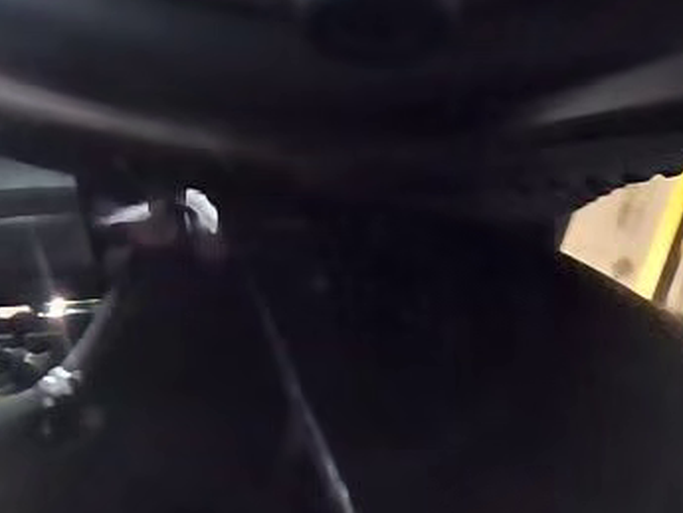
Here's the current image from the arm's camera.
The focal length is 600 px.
(1) How far back from the lens is pixel 42,252?
Solution: Approx. 50 millimeters.
(2) From where this photo was taken, how far away is pixel 56,403?
Solution: Approx. 41 millimeters.
(3) Along the viewing direction, how far away is pixel 585,169?
Solution: Approx. 56 millimeters.
(4) What depth does the camera see pixel 109,137 at?
Solution: Approx. 48 millimeters.
